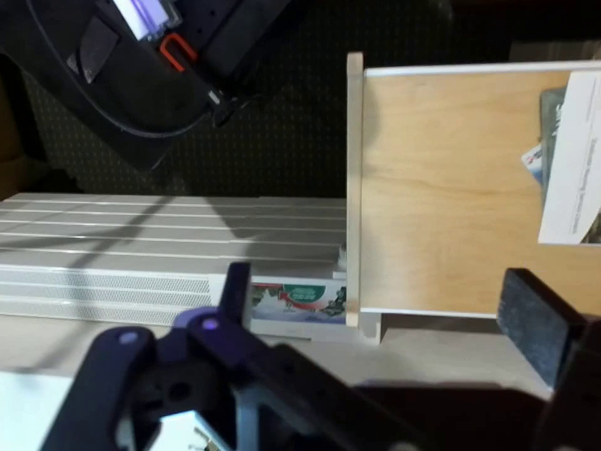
Q1. I want the one farther from the camera, the printed card at column 298, row 301 or point column 297, row 403.
A1. The printed card at column 298, row 301

Q2. I want the one farther from the camera, point column 284, row 102 or the sliding tray at column 458, row 188.
A2. Point column 284, row 102

Q3. I want the one farther from the camera, point column 478, row 335 or the slatted radiator at column 114, row 232.
A3. The slatted radiator at column 114, row 232

Q4. I want the one farther from the camera, point column 503, row 339 or point column 405, row 133.
A4. Point column 503, row 339

